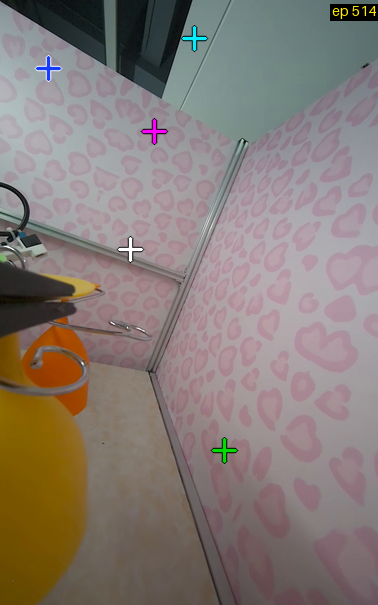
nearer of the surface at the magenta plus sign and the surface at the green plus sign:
The surface at the green plus sign.
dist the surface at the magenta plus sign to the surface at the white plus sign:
16.4in.
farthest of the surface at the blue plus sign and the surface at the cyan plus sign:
The surface at the cyan plus sign.
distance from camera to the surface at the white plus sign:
32.9in.
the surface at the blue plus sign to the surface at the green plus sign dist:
44.2in.
